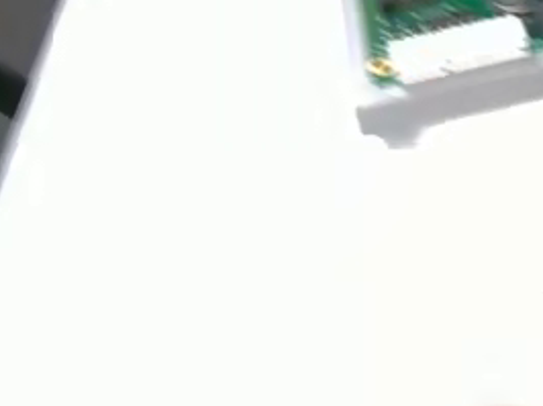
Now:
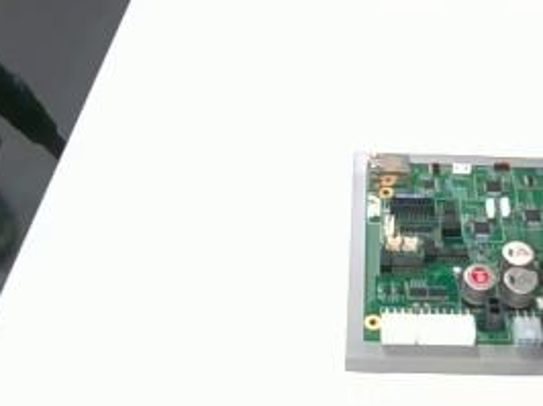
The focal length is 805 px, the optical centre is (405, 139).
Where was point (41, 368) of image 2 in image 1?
[28, 293]
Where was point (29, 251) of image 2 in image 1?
[3, 183]
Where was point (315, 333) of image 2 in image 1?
[349, 178]
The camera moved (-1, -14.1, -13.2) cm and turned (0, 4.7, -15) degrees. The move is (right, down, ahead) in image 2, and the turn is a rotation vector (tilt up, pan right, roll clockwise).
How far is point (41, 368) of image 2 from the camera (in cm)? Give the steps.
Match in image 1: (28, 293)
Lens distortion: small
Corrected for the turn = (28, 293) rotated by (0, -4.7, 15) degrees = (-84, 184)
Parallax in y = 184 - 368 = -184 px
Pixels from centre = 184 - 139 = 45 px
Depth = (focal length * move down - pixels from centre * move ahead) / parallax = (805 * (-14.1) - 45 * (-13.2)) / (-184) = (-11350.5 - (-594)) / (-184) = -10756.5 / (-184) = 58.5 cm
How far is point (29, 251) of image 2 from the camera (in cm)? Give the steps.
Match in image 1: (3, 183)
Lens distortion: small
Corrected for the turn = (3, 183) rotated by (0, -4.7, 15) degrees = (-80, 66)
Parallax in y = 66 - 251 = -185 px
Pixels from centre = 66 - 139 = -73 px
Depth = (focal length * move down - pixels from centre * move ahead) / parallax = (805 * (-14.1) - (-73) * (-13.2)) / (-185) = (-11350.5 - 963.6) / (-185) = -12314.1 / (-185) = 66.6 cm
